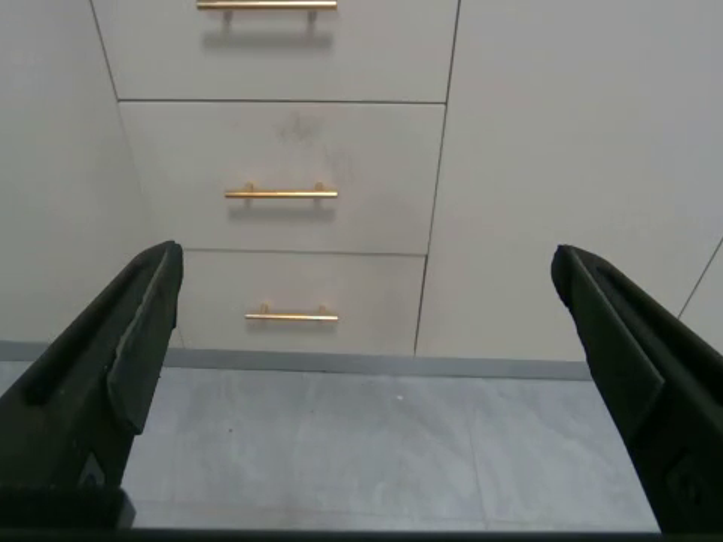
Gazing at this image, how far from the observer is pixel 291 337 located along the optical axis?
0.882 meters

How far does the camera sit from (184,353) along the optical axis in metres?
0.930

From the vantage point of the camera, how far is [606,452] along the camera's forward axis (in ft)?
2.823

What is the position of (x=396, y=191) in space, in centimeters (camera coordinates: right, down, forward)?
(4.8, -11.0, 68.3)

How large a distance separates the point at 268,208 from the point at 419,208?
8.44 inches

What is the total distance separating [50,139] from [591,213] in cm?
75.0

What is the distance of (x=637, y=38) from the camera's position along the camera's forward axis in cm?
56.2

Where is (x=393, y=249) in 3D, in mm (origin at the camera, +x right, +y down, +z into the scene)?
(48, -33, 749)

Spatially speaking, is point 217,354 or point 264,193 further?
point 217,354

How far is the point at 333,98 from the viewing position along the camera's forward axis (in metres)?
0.595

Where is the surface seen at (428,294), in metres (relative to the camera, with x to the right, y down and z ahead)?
(0.109, 0.038, 0.815)

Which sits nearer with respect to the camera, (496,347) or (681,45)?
(681,45)

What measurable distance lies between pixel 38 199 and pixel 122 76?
0.821 feet

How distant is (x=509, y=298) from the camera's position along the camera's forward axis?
82.4 centimetres

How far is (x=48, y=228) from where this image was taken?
0.718 m

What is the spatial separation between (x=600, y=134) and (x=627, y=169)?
7.3cm

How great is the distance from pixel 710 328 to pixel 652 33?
56.9 centimetres

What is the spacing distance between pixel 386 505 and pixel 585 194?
563 mm

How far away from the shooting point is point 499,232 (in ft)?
2.413

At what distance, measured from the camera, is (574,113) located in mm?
618

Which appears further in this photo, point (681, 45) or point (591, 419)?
point (591, 419)
